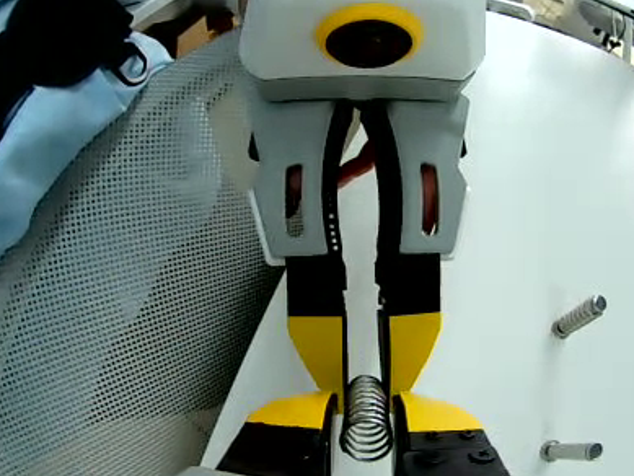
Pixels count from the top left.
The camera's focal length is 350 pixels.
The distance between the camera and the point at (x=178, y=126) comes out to 9 in.
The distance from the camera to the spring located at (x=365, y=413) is 4 in.
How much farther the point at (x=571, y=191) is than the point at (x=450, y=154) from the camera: 6 in.
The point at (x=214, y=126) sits 10 in from the camera.
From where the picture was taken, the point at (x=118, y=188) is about 8 in away.
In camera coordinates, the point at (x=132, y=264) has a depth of 9 in.
